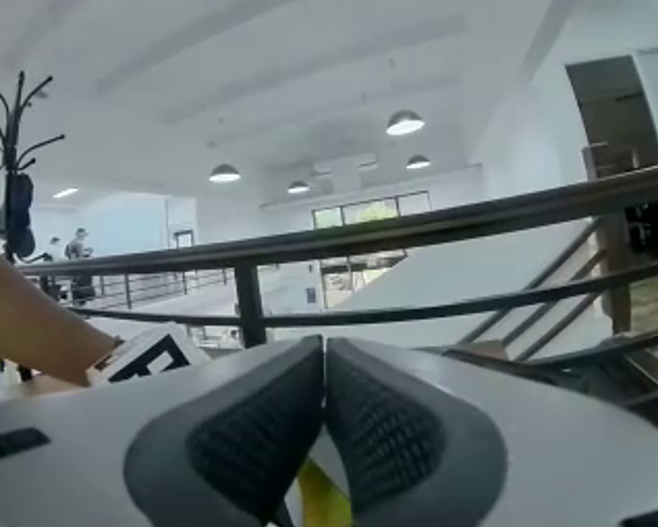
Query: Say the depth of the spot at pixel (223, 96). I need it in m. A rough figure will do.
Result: 5.13 m or so.
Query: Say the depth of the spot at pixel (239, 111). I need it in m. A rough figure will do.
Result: 5.66 m or so.
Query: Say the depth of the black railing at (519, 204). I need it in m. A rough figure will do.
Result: 0.64 m or so.
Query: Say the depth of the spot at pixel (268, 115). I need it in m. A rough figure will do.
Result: 6.01 m or so.
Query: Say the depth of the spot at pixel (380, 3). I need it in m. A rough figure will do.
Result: 3.23 m or so.
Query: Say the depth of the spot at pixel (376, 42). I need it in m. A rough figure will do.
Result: 4.15 m or so.
